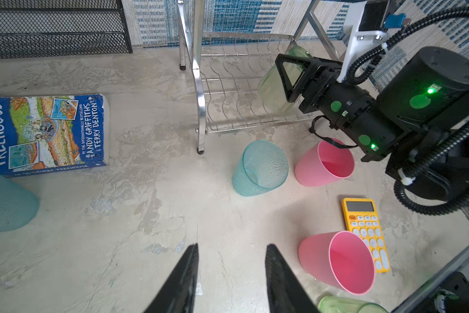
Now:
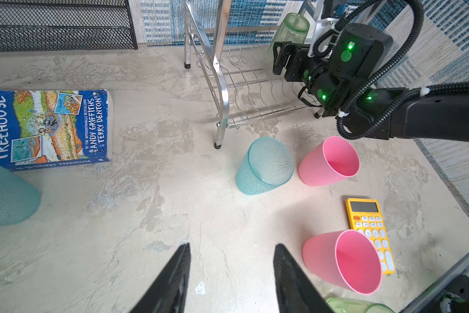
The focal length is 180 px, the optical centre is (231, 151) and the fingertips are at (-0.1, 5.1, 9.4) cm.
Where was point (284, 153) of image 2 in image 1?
[279, 156]
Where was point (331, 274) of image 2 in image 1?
[325, 274]
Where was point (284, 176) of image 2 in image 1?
[279, 179]
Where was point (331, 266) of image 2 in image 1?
[325, 267]
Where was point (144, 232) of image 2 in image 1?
[141, 235]
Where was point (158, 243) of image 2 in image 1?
[155, 245]
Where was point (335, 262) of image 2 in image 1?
[328, 263]
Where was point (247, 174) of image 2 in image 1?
[242, 177]
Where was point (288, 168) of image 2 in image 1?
[283, 170]
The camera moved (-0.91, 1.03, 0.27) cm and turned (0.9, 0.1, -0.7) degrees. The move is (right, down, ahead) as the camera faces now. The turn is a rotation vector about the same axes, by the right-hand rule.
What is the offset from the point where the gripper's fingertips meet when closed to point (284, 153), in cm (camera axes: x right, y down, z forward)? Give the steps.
Match in image 1: (279, 156)
Lens distortion: small
With the camera's turn undone = (279, 156) rotated by (-0.9, -0.1, 0.7) degrees = (279, 159)
Disparity in y = 159 - 153 = 6 px, too small to triangulate
Depth by eye ≈ 29.8 cm
Right of the camera = (x - centre x) * depth / focal length = (284 - 231) * 29.8 / 180 = 8.8 cm
Down from the camera = (y - centre y) * depth / focal length = (153 - 151) * 29.8 / 180 = 0.3 cm
From the fingertips = (right, down, depth) - fingertips = (8.8, 0.3, 29.8) - (-0.1, 5.1, 9.4) = (8.9, -4.8, 20.4) cm
Between the fingers? no
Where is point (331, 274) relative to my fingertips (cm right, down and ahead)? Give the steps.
Match in image 1: (325, 274)
Lens distortion: small
With the camera's turn undone = (325, 274) rotated by (-0.9, -0.1, 0.7) degrees = (324, 279)
Disparity in x = 324 - 331 = -7 px, too small to triangulate
Depth by eye ≈ 27.1 cm
Right of the camera ≈ 15.2 cm
Down from the camera ≈ 17.3 cm
From the fingertips = (right, down, depth) - fingertips = (15.2, 17.3, 27.1) - (-0.1, 5.1, 9.4) = (15.3, 12.2, 17.7) cm
Between the fingers? no
